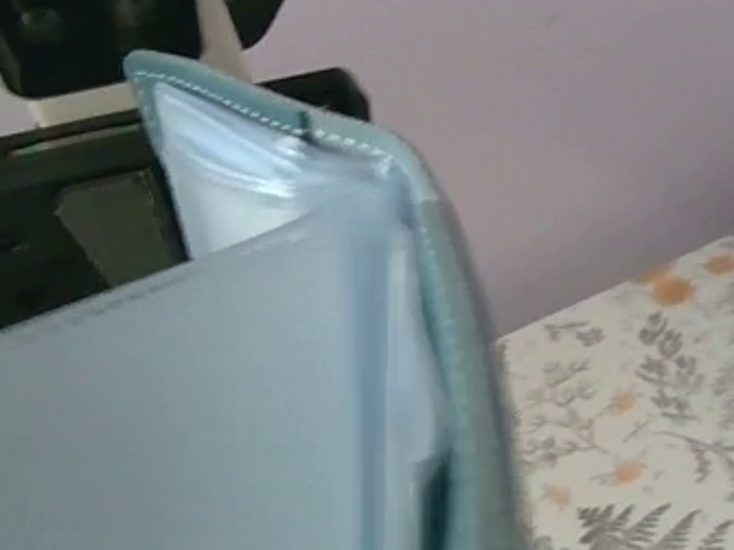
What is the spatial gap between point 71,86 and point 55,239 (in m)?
0.03

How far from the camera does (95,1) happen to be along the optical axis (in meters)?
0.19

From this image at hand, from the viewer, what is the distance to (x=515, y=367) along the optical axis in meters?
0.67

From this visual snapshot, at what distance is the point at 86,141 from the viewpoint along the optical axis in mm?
214

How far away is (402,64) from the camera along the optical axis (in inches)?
24.73

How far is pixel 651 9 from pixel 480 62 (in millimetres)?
118

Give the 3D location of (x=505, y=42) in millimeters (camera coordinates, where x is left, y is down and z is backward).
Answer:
(-92, -153, -626)

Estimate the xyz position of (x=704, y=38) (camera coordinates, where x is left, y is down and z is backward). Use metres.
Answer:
(-0.230, -0.160, -0.633)

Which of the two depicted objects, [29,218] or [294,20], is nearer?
[29,218]

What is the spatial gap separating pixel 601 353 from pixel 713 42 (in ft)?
0.74

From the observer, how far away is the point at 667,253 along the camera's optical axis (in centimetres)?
71.8

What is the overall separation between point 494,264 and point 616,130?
0.437 feet

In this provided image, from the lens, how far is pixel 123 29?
0.644 feet

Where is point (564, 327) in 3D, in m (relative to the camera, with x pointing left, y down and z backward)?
(-0.144, 0.038, -0.673)

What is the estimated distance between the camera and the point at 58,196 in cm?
21.0

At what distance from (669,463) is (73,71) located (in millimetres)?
438

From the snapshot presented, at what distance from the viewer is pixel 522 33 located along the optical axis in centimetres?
62.4

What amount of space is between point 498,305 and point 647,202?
5.40 inches

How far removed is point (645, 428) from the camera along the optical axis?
0.56 meters
